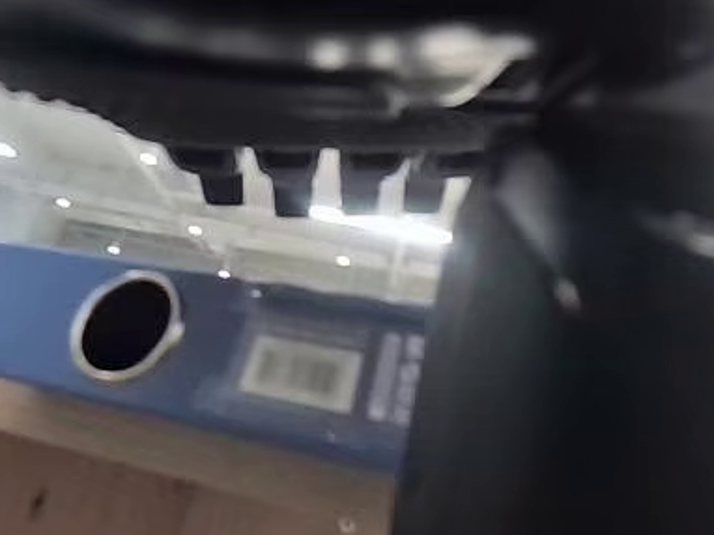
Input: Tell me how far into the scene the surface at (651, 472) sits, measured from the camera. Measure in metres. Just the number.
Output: 0.042
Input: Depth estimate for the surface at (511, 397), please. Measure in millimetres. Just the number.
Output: 47
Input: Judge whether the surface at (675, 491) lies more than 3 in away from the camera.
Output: No
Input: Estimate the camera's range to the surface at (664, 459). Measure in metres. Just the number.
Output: 0.042
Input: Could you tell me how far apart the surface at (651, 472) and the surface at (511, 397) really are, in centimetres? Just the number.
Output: 1.1
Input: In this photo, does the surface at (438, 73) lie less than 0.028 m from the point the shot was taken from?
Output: No
